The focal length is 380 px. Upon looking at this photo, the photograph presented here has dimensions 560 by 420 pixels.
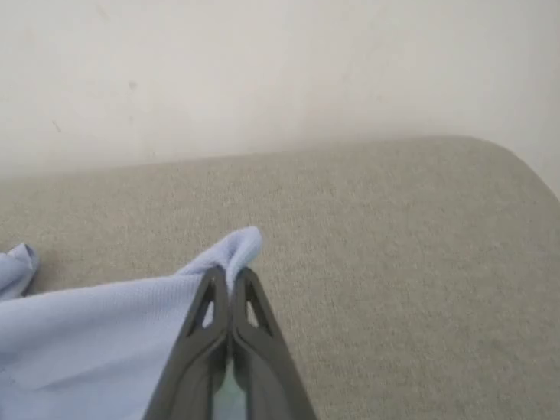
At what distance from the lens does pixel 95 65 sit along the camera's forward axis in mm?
437

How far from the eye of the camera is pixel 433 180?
1.350ft

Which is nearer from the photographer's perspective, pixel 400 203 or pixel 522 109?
pixel 400 203

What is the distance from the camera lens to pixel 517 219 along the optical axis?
37.3cm

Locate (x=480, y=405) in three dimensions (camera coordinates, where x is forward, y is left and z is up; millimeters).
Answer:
(252, -128, -126)

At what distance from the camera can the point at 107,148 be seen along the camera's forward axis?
53.0 cm

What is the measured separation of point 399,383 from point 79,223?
31.5cm

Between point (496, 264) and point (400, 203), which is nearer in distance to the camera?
point (496, 264)

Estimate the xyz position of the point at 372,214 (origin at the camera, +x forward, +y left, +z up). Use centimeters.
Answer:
(36.9, -8.4, -0.5)

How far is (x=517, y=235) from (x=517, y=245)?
0.014m

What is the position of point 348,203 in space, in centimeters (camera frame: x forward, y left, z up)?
(37.9, -6.4, 0.6)

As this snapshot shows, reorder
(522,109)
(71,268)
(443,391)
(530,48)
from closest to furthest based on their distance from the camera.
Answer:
(443,391)
(71,268)
(530,48)
(522,109)

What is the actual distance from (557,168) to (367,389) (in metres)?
0.595

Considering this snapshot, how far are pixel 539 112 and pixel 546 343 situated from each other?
40.5cm

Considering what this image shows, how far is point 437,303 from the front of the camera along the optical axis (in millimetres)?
303

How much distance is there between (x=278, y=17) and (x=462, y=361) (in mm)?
375

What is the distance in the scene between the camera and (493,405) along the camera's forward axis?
25.2cm

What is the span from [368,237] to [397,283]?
5.0 centimetres

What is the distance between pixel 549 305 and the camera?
12.08 inches

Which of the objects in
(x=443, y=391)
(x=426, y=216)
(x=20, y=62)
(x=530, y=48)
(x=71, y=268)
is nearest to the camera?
(x=443, y=391)

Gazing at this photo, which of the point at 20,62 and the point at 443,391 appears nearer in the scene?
the point at 443,391

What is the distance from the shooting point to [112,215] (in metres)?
0.366

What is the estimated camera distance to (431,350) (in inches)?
10.82
